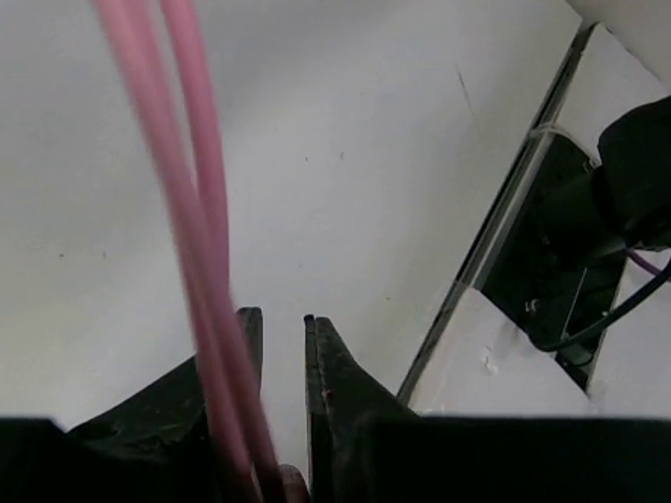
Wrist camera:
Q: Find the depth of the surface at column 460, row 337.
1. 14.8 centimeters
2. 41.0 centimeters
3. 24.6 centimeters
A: 2
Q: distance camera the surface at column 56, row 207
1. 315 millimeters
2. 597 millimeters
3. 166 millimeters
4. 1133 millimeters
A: 1
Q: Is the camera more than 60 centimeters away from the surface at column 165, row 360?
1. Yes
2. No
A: 2
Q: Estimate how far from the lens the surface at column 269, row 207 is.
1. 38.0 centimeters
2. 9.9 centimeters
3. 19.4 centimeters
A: 1
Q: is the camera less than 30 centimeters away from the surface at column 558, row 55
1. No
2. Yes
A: 1
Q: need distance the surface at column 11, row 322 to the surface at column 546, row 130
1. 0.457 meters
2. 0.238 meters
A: 1
